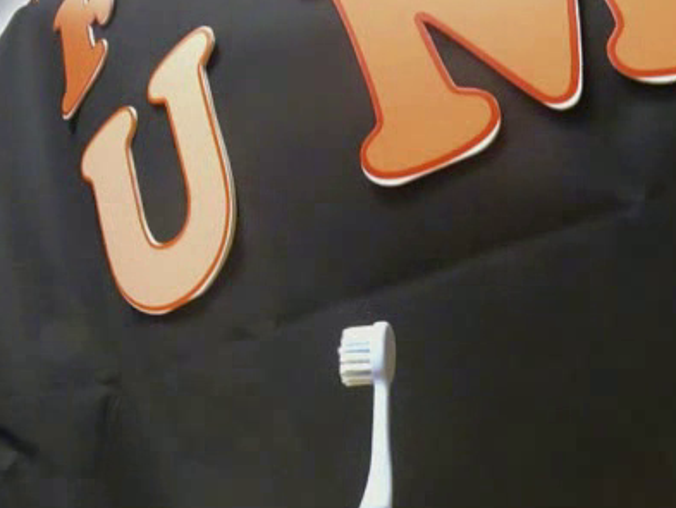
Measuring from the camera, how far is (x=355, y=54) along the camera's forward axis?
44.7 centimetres

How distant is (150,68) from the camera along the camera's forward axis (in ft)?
2.08

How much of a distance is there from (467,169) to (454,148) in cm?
2.0

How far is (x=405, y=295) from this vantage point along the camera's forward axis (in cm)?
42.1

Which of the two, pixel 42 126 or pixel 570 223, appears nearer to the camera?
pixel 570 223

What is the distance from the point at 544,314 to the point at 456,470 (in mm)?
154

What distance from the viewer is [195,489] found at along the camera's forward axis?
0.56 meters

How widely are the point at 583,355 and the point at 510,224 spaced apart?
0.12 m

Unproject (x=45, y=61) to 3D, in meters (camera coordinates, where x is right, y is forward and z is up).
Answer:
(-0.536, 0.862, 0.421)

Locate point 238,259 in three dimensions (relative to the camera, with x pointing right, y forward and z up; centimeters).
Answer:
(-9.7, 52.8, -0.5)

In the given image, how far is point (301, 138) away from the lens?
0.48 metres

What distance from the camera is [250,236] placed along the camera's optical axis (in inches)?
20.43

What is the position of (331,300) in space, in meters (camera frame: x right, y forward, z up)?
(-0.006, 0.462, -0.044)

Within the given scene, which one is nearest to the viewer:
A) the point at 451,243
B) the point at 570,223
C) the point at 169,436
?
the point at 570,223

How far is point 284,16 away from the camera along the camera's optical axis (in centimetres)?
49.7

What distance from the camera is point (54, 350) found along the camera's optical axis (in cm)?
72.6

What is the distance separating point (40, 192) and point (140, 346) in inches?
15.20

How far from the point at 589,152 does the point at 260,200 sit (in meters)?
0.29

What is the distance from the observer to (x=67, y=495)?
665 mm

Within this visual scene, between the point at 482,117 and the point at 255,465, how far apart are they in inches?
16.39

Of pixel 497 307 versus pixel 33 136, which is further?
pixel 33 136

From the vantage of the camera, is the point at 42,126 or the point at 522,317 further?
the point at 42,126

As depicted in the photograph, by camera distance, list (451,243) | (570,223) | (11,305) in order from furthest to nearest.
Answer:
1. (11,305)
2. (451,243)
3. (570,223)
